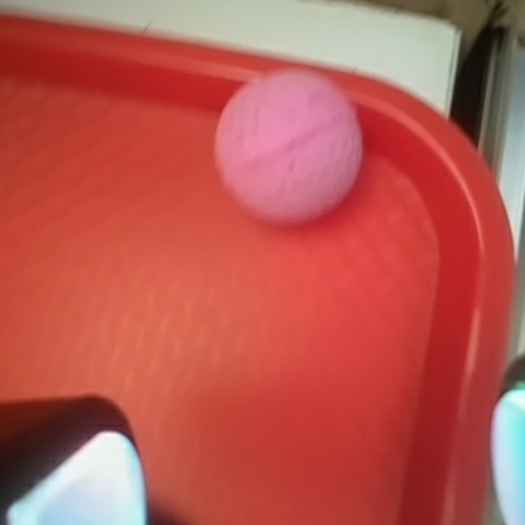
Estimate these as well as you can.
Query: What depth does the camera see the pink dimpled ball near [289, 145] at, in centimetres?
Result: It's roughly 12 centimetres from the lens.
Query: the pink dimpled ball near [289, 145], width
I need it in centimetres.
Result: About 4 centimetres, judging by the image.
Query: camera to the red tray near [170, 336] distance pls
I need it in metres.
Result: It's about 0.15 metres away.
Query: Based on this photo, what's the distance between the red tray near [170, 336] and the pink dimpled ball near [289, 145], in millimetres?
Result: About 70 millimetres, straight-line.
